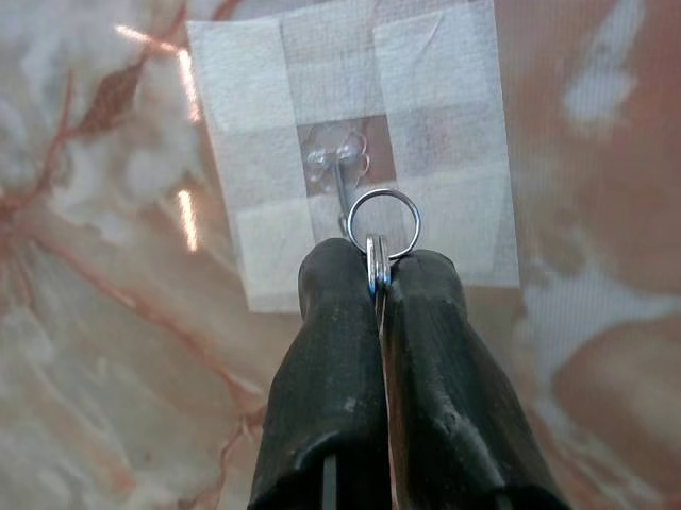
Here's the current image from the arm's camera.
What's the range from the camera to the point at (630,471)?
about 15.0 cm
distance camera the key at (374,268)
about 10.0 cm
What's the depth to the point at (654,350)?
about 13.4 cm
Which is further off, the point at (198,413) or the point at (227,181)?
the point at (198,413)
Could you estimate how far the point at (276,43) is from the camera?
about 13.4 cm
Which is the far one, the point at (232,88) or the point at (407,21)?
the point at (232,88)
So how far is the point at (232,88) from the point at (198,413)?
about 15.0 cm
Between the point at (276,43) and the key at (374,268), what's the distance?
about 8.2 cm
